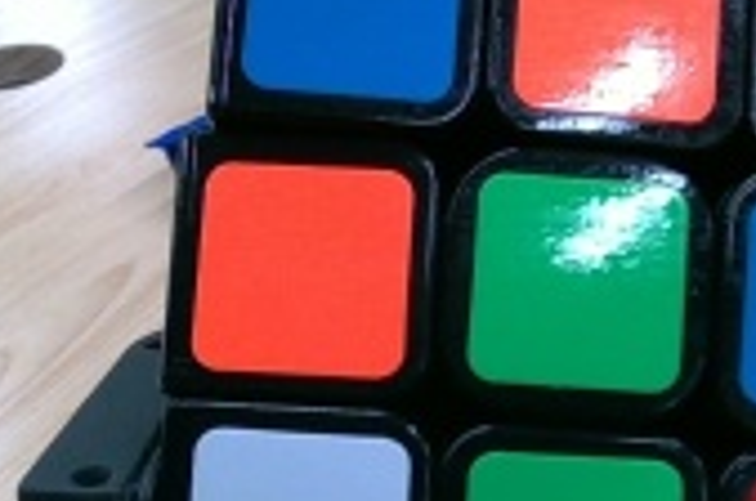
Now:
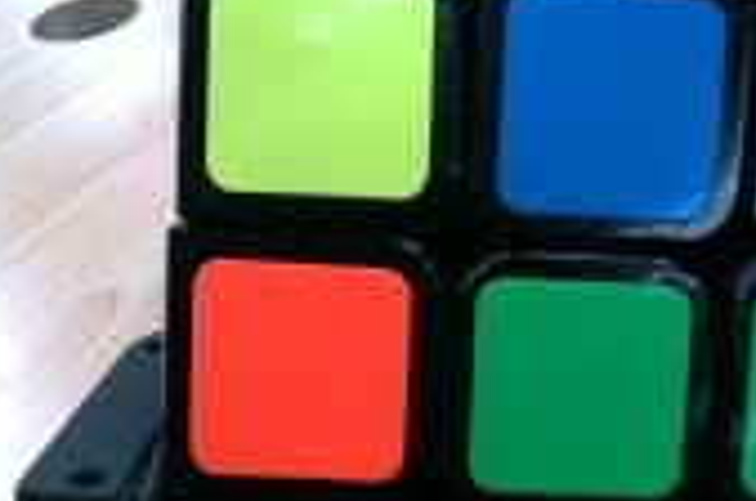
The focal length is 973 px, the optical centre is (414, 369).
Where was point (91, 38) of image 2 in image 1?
[13, 88]
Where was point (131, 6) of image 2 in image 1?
[56, 59]
